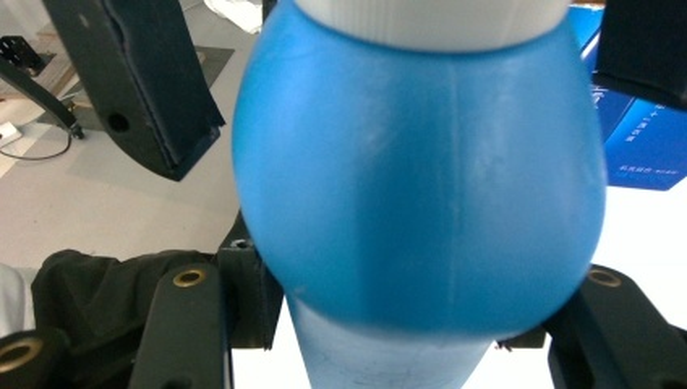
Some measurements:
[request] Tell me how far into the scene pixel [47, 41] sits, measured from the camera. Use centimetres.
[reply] Its depth is about 169.2 centimetres.
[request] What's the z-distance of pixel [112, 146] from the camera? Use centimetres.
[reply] I'd estimate 131.1 centimetres.
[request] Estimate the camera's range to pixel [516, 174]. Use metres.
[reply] Around 0.050 metres.
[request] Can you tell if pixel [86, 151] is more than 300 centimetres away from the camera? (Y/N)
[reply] N
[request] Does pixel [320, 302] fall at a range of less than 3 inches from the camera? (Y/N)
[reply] Y
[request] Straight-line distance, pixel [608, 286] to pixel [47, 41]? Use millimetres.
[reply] 2324 millimetres or so.
